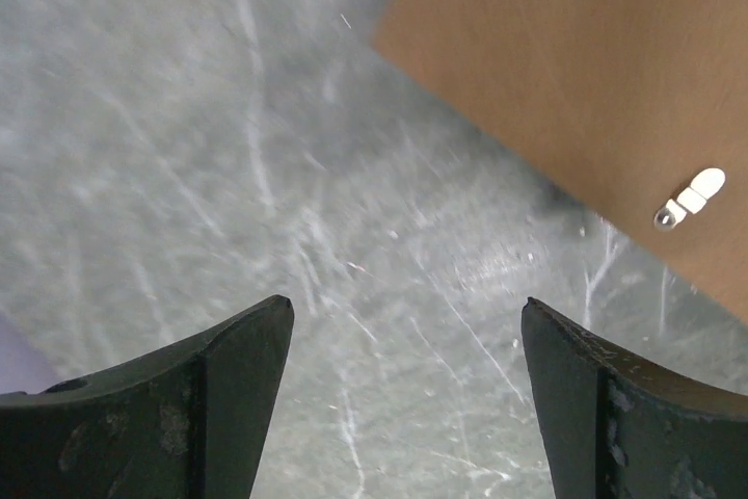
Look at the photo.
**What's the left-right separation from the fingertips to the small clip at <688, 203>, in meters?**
0.090 right

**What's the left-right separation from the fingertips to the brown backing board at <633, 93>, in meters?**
0.070 right

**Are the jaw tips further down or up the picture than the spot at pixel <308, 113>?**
Down

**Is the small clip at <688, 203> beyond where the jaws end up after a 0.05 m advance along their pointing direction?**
No

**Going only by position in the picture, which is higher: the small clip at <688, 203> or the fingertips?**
The small clip at <688, 203>

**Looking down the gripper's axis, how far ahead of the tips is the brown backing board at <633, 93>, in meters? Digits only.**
0.044

